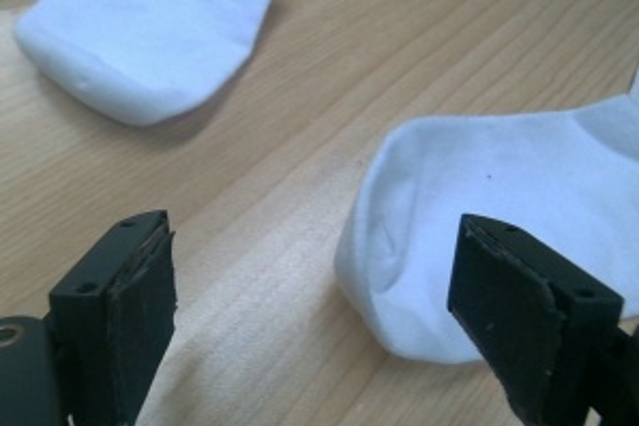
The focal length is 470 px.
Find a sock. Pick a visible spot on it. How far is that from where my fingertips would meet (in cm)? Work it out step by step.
Where the fingertips would meet: at (303, 237), depth ≈ 10.8 cm
Sock: at (140, 56), depth ≈ 17.4 cm
Forward = object depth - fingertip depth = 17.4 - 10.8 = 6.6 cm
Right of the fingertips ≈ -5.8 cm
Down from the fingertips ≈ -7.1 cm
Distance = √(forward² + right² + down²) = √(6.6² + (-5.8)² + (-7.1)²) = 11.3 cm
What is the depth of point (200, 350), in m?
0.133
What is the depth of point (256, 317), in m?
0.139
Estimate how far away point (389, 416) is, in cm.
13.0
